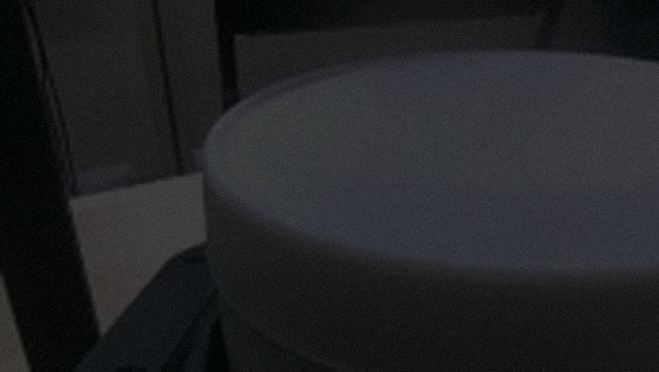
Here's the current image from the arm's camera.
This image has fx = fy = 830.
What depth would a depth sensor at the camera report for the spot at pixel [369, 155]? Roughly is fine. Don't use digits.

seven centimetres

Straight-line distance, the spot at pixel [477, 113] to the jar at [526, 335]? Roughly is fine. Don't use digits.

three centimetres

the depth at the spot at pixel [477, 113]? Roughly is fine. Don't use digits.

eight centimetres

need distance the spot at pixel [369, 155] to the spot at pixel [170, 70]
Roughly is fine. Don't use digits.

one hundred fifty-three centimetres

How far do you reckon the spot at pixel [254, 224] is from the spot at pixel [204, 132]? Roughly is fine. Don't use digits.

one hundred fifty-eight centimetres

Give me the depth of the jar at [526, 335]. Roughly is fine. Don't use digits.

five centimetres

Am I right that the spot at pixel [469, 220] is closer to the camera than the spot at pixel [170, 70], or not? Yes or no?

yes

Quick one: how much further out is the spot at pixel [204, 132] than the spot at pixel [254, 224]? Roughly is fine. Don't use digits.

one hundred fifty-six centimetres

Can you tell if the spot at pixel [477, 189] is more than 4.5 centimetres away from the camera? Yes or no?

yes

